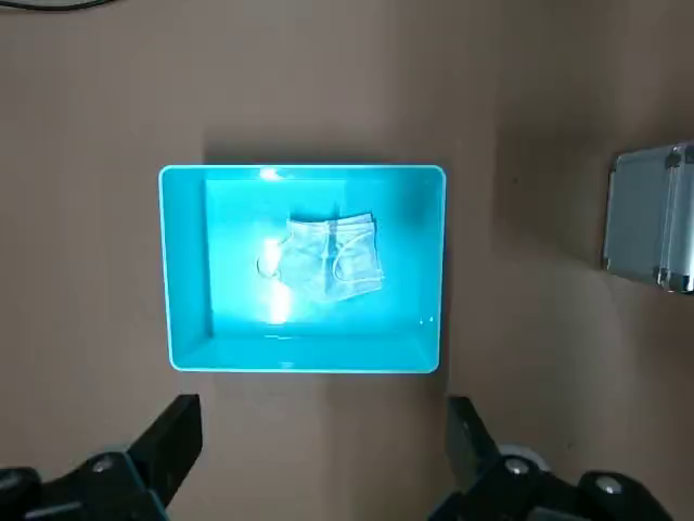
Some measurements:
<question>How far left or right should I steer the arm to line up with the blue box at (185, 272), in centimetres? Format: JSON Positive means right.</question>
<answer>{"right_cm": -20.3}</answer>
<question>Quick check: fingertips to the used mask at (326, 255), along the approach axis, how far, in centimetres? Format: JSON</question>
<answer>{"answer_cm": 42.2}</answer>
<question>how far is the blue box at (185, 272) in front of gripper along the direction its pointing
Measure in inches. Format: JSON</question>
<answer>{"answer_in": 14.6}</answer>
